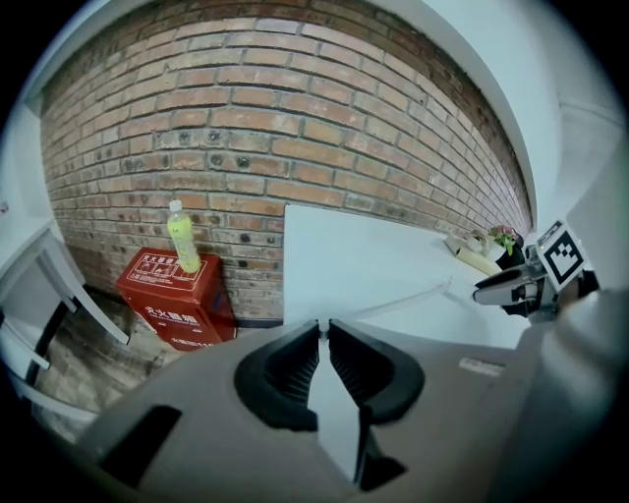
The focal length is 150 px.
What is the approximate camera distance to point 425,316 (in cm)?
17.6

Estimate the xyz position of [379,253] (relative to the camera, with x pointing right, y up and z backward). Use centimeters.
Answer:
(13.0, -1.1, -30.3)

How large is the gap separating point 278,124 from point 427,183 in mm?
542

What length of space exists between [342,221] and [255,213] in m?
0.263

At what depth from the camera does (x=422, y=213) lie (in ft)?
1.770

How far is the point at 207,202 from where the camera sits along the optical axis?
0.374 metres

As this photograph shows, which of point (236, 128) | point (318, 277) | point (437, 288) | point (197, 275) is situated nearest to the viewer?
point (318, 277)

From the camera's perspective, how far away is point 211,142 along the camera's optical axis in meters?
0.289

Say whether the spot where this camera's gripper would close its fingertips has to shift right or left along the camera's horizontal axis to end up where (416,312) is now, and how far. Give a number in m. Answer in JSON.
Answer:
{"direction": "right", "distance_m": 0.132}

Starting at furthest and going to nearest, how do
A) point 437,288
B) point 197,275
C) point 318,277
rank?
point 197,275, point 437,288, point 318,277

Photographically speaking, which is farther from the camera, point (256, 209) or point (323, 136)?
point (256, 209)

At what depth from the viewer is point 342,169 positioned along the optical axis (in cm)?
40.0

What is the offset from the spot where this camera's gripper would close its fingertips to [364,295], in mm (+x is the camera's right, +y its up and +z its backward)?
(55, -10, -84)

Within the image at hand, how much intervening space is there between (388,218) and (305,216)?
33.5cm

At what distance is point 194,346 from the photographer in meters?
0.508

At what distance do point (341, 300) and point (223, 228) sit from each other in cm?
43.8

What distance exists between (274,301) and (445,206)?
3.012ft

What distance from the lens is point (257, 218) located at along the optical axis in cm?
43.7

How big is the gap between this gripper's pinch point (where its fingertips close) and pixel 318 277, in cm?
9.6

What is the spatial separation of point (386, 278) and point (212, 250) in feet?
1.787

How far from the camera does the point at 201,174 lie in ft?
1.069

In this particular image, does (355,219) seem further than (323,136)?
Yes

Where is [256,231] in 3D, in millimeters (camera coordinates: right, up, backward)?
(-203, 57, -460)

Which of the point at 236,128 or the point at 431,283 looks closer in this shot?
the point at 431,283

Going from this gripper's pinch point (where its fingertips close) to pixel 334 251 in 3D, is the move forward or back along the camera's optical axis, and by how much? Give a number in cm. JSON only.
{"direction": "forward", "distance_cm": 16.2}

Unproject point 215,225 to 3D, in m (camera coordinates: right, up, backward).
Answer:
(-0.329, 0.075, -0.418)

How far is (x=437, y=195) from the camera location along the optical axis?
0.501 metres
